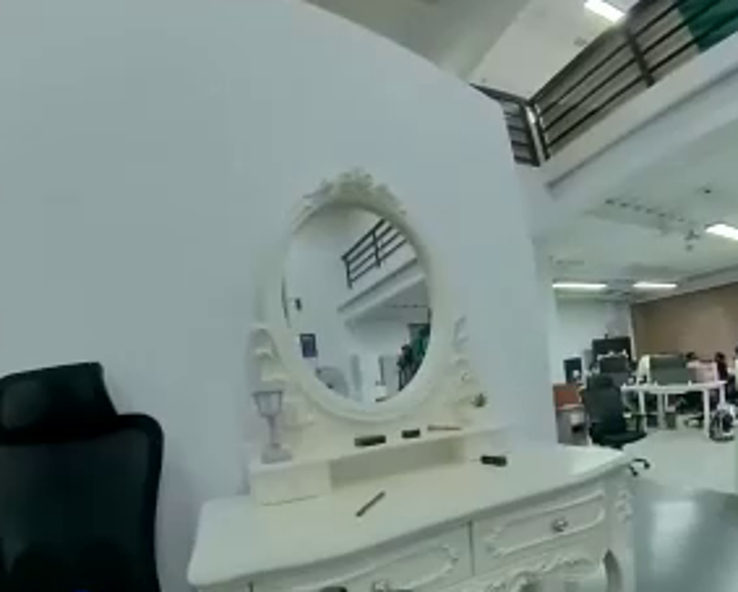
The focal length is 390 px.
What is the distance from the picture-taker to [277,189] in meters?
1.13

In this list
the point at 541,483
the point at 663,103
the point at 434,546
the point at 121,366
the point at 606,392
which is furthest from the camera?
the point at 606,392

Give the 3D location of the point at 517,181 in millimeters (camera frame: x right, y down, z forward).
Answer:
(552, -448, 1475)

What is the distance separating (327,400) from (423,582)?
1.691 ft

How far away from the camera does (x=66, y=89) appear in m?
1.00

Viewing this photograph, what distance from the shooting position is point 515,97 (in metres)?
3.90

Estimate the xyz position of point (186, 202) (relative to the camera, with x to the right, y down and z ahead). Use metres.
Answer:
(-0.486, -0.268, 1.040)

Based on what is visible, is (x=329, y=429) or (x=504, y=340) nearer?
(x=329, y=429)

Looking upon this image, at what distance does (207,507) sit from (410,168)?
1150mm

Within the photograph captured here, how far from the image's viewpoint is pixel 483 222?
1343mm

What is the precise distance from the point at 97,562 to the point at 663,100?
374.3cm

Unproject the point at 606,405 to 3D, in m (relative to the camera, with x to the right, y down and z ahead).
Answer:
(2.856, 1.185, 4.167)

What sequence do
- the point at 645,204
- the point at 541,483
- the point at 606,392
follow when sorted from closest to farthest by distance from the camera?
the point at 541,483 → the point at 645,204 → the point at 606,392

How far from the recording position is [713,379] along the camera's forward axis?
13.586 ft

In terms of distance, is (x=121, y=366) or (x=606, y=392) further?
(x=606, y=392)

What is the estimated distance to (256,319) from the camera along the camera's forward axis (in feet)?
3.32

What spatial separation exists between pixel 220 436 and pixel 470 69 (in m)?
4.08

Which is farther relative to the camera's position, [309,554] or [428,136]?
[428,136]

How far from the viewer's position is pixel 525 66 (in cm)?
371.5

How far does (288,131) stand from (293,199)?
0.753ft

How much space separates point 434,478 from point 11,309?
114.0 cm

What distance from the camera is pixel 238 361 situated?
38.92 inches

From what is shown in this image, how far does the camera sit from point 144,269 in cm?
96.2
